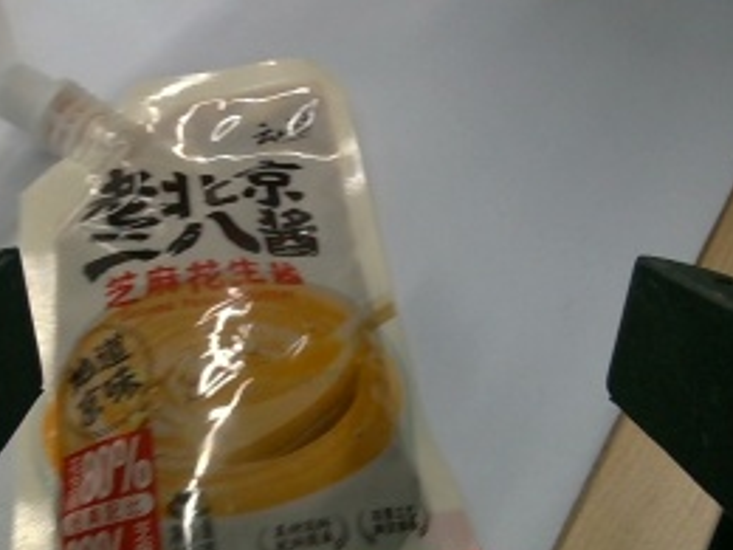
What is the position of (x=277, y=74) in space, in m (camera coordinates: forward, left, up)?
(0.181, 0.027, 0.059)

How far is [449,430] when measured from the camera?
0.14 meters

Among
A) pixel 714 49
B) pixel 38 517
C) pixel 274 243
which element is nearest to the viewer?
pixel 38 517

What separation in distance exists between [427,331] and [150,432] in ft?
0.24

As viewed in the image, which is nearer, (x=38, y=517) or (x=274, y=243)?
(x=38, y=517)

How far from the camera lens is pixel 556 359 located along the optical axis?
15.8 centimetres

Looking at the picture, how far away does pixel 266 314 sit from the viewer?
5.32 inches

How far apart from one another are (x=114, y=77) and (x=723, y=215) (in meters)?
0.19

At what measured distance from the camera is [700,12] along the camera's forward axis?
23.7 cm

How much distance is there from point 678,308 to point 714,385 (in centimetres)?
1.1

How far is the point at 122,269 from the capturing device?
138 mm

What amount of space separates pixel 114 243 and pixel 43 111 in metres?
0.05

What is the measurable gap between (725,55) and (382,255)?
5.90 inches

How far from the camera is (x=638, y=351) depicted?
0.315 ft

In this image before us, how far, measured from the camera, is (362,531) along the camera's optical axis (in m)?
0.12

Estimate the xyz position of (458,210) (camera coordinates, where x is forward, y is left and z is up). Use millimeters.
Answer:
(179, -25, 18)

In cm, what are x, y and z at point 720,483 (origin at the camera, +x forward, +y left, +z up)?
(8.4, -4.5, -2.7)

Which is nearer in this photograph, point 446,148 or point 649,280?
point 649,280

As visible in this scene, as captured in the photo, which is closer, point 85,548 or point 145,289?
point 85,548

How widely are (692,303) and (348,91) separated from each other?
5.40 inches

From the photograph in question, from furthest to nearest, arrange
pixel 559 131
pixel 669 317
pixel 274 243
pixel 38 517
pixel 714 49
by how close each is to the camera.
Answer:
pixel 714 49 → pixel 559 131 → pixel 274 243 → pixel 38 517 → pixel 669 317

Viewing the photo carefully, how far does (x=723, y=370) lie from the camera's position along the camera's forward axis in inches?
3.25

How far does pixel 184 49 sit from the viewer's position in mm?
202
